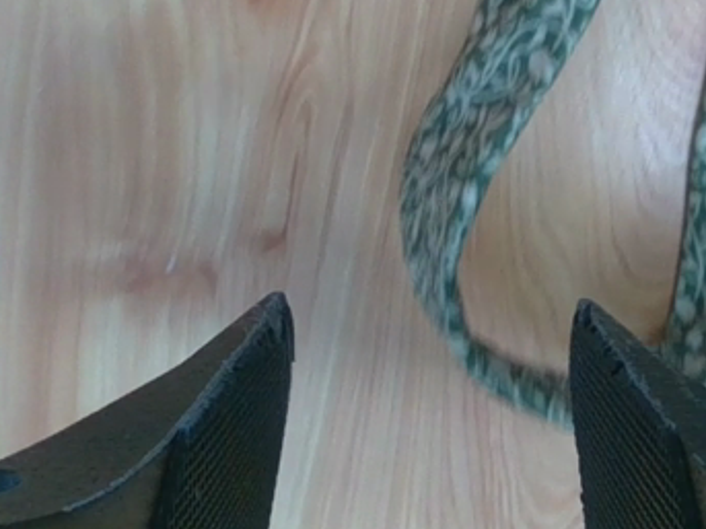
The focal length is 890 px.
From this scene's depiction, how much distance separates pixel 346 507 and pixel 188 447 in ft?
0.547

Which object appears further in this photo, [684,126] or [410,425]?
[410,425]

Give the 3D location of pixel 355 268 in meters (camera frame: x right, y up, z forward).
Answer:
(0.001, -0.001, 0.225)

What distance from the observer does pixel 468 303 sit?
0.225m

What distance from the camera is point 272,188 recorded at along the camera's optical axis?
220 millimetres

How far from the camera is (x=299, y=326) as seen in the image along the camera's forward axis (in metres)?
0.232

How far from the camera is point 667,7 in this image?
0.632 feet

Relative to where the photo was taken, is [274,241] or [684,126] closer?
[684,126]

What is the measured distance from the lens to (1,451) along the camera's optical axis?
0.845ft

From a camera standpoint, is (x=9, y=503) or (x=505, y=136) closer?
(x=9, y=503)

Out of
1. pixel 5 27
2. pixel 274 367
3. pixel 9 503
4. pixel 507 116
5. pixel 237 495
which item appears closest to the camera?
pixel 9 503

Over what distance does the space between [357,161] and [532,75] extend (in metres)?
0.049

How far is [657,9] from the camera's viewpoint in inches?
7.59

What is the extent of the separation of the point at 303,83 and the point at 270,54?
1.0cm

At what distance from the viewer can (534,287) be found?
221 millimetres

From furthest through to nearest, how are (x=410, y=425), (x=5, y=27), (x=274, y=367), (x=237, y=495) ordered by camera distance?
(x=410, y=425) → (x=5, y=27) → (x=274, y=367) → (x=237, y=495)

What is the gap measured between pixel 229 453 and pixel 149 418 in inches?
0.62

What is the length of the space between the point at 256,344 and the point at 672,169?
126 millimetres

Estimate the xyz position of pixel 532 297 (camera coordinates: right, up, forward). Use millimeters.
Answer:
(45, -8, 222)

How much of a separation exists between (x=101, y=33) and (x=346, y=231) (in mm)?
74

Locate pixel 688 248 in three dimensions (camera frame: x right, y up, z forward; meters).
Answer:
(0.082, 0.004, 0.209)

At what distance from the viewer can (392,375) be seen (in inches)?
9.23

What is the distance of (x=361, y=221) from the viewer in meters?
0.220
